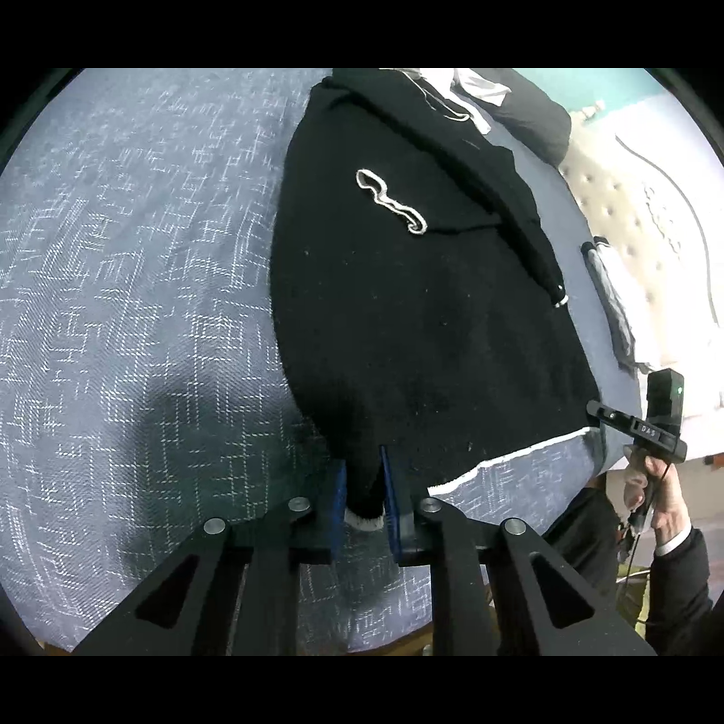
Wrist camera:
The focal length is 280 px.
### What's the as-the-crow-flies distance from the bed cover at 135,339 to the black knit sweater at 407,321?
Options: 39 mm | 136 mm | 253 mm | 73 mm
136 mm

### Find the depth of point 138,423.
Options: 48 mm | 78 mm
78 mm

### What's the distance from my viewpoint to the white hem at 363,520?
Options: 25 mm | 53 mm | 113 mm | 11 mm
113 mm

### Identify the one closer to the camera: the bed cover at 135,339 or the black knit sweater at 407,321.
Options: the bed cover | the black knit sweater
the bed cover

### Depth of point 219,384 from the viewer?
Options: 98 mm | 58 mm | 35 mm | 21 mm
98 mm

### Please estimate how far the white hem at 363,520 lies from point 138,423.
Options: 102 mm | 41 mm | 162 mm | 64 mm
102 mm

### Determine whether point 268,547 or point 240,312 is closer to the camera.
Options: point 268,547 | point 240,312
point 268,547

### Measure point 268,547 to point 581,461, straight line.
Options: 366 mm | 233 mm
366 mm

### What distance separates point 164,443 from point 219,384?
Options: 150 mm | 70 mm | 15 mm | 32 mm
32 mm

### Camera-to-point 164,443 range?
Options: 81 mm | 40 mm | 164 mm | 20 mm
81 mm

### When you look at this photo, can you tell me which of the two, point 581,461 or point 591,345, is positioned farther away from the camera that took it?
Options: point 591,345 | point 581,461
point 591,345

